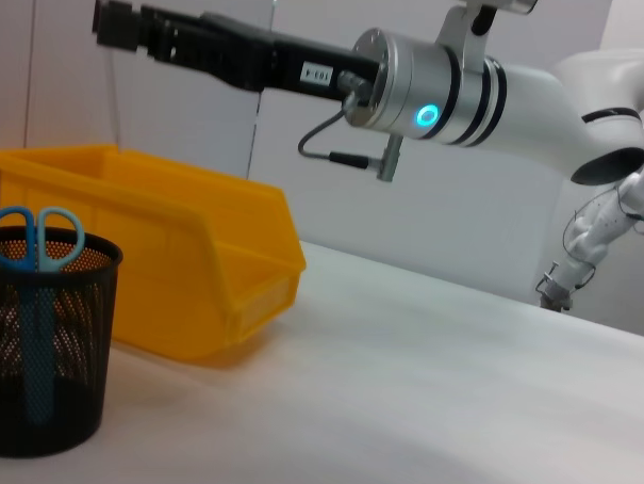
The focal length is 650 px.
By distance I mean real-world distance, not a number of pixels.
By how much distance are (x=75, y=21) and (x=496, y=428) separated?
1.505 ft

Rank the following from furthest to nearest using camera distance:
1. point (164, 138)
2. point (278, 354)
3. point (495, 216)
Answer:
point (495, 216)
point (164, 138)
point (278, 354)

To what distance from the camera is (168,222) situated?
444 mm

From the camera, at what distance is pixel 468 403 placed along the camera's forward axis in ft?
1.67

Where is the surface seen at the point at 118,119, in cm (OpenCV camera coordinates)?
(-19.3, -11.6, 61.6)

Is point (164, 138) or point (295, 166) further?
point (295, 166)

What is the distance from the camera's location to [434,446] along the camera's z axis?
43.8 cm

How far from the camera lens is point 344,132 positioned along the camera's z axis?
2.776ft

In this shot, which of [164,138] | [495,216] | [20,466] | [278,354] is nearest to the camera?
[20,466]

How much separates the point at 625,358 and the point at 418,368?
26.0 centimetres

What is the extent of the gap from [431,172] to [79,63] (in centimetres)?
44.4

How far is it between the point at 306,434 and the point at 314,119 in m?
0.52

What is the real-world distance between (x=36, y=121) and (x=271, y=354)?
0.871 feet

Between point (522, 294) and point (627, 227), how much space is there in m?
1.24

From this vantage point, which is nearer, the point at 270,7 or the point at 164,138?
the point at 164,138

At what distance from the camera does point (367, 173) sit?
0.85 m

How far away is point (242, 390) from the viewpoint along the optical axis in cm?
45.9

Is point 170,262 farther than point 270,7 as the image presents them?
No

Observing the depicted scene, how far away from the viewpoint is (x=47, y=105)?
1.731 ft

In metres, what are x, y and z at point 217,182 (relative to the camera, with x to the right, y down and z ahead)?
(-0.091, -0.052, 0.566)

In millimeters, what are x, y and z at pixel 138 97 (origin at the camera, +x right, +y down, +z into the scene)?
(-179, -141, 635)

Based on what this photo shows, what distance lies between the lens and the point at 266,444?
40.2 centimetres

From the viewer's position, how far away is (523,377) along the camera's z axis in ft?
1.89
